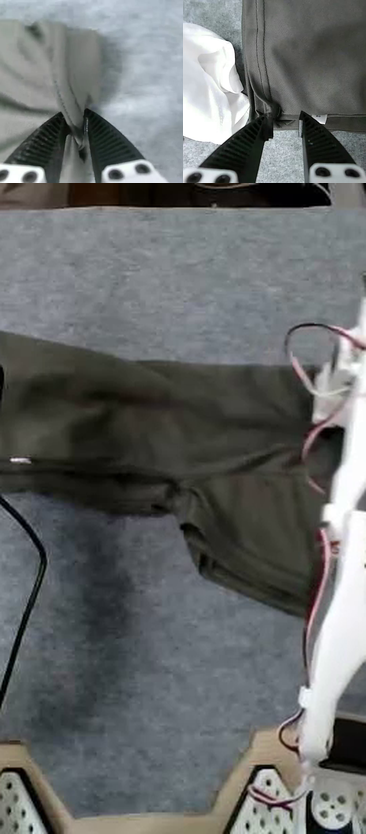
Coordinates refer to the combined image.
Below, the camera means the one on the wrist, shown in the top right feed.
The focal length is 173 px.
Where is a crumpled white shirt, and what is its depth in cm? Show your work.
Pixel: (196, 84)
Edges: (205, 28), (205, 141)
Apparent size = 141 - 28 = 113 px
True size: about 10.3 cm
Distance = focal length * true size / apparent size = 173 * 10.3 / 113 = 15.8 cm
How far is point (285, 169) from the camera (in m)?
0.210
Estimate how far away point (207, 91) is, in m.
0.151
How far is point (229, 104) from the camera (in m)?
0.172
